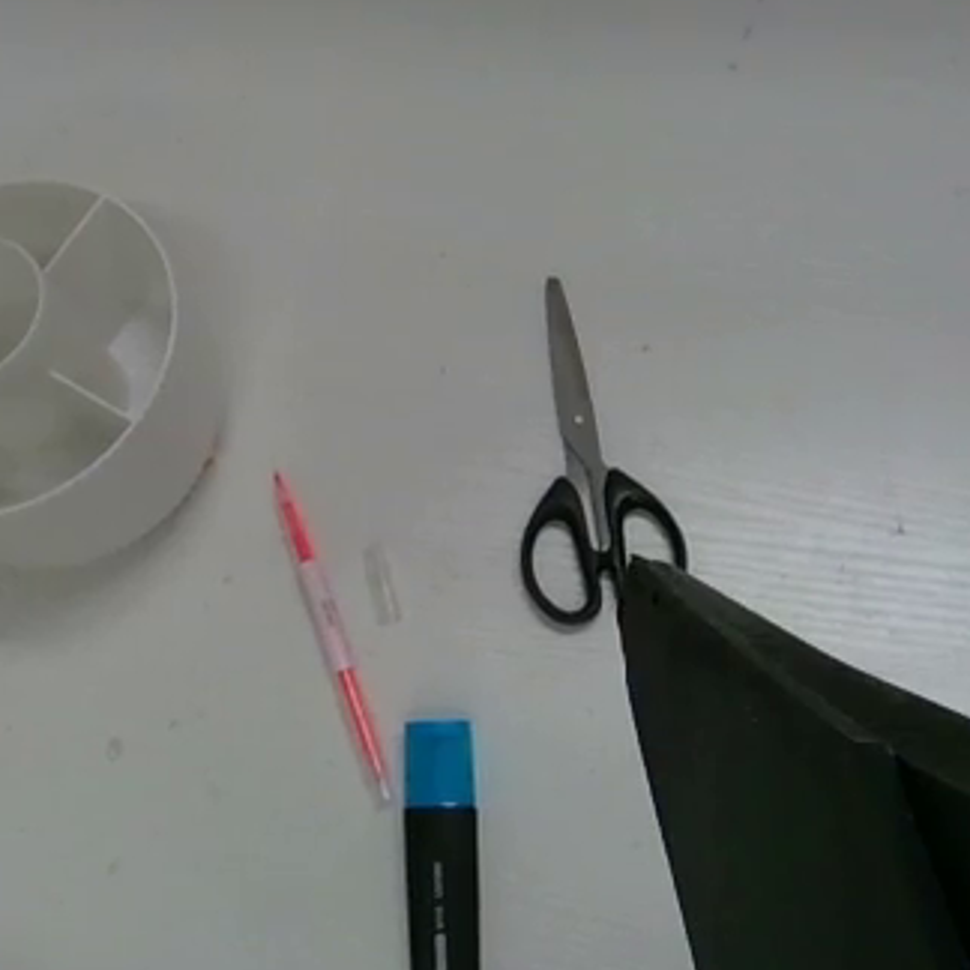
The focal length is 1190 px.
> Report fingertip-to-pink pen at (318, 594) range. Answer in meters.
approximately 0.341m
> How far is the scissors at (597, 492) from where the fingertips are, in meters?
approximately 0.350m
